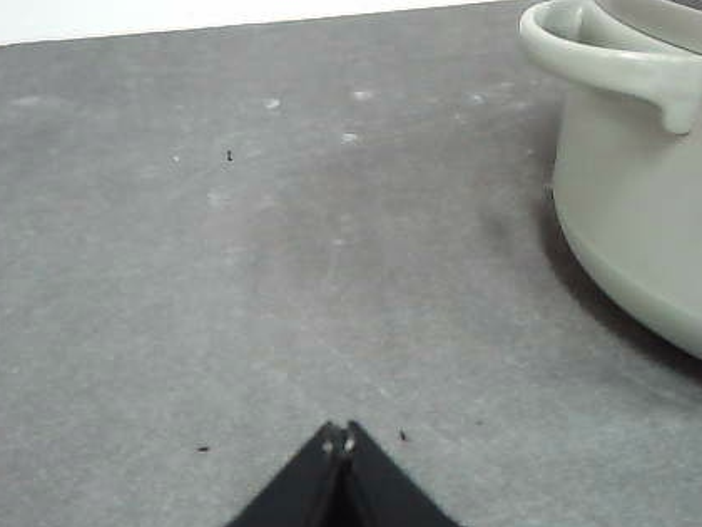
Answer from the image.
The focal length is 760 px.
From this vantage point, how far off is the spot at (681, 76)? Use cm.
23.3 cm
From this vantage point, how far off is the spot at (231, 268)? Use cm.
36.8 cm
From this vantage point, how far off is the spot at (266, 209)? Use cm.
41.5 cm
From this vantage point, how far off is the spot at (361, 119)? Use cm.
51.1 cm
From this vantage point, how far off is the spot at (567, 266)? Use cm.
35.3 cm
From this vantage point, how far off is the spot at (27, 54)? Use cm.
67.0 cm
